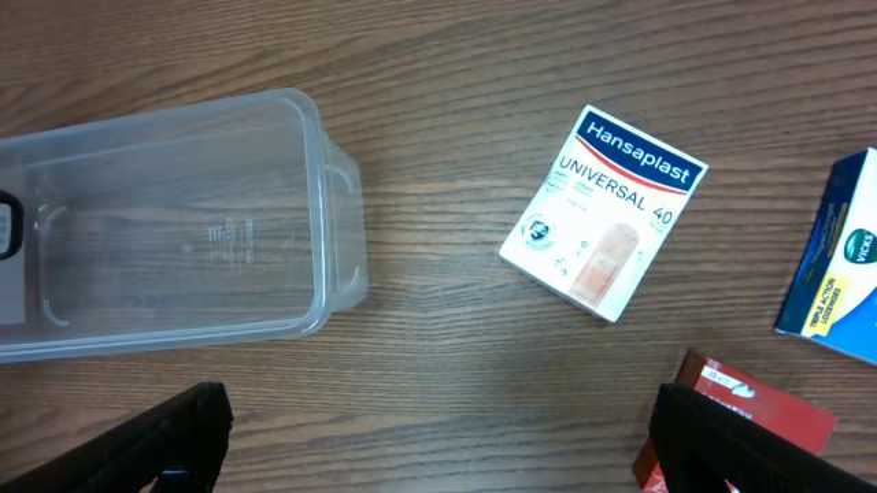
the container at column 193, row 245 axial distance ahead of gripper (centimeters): 25
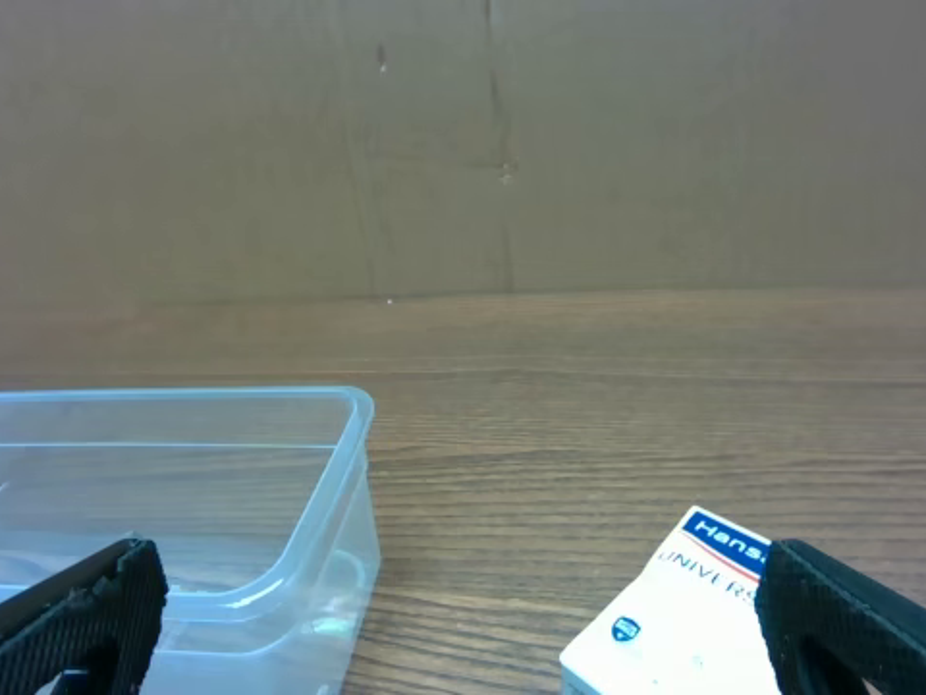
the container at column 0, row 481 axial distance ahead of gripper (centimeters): 23
